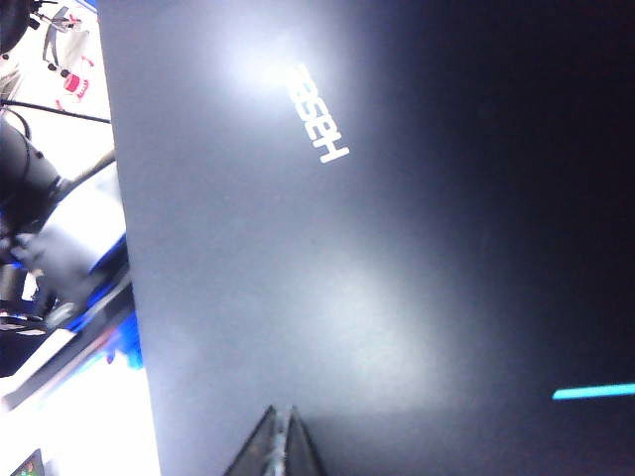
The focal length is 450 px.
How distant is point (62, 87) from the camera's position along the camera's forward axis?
94.4 cm
